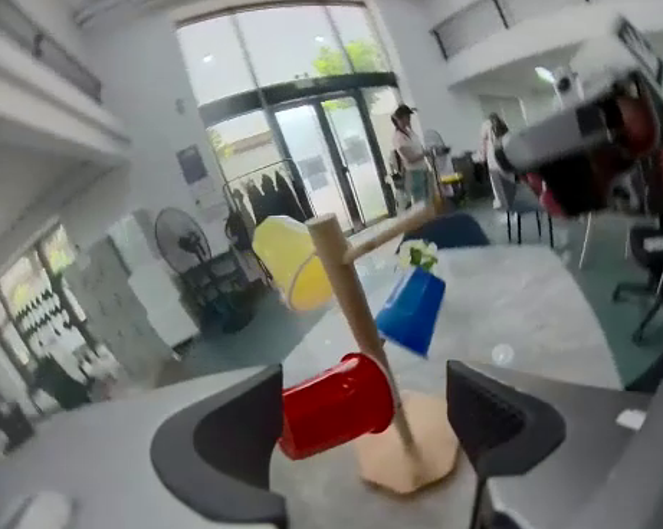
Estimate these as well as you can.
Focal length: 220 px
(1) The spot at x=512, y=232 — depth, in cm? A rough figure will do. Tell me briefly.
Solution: From the lens, the spot at x=512, y=232 is about 194 centimetres away.
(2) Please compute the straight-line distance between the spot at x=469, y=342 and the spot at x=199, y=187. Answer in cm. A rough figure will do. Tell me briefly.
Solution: As the crow flies, the spot at x=469, y=342 to the spot at x=199, y=187 is 322 centimetres.
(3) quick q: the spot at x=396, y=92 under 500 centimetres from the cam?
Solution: yep
